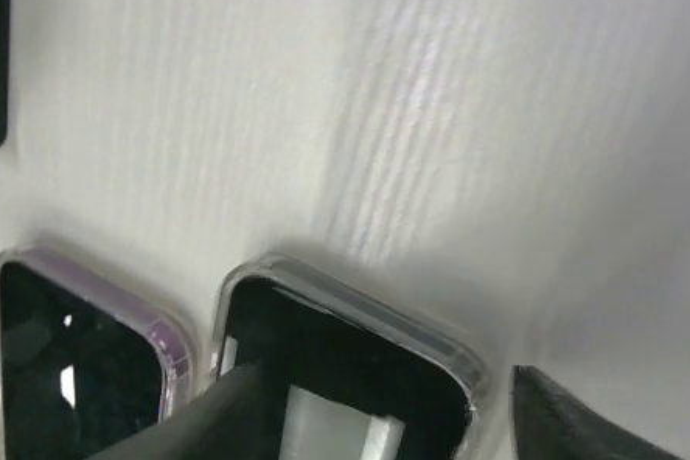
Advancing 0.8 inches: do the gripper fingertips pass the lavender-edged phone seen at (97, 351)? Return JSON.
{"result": false}

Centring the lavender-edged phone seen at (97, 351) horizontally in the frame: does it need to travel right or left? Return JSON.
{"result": "right"}

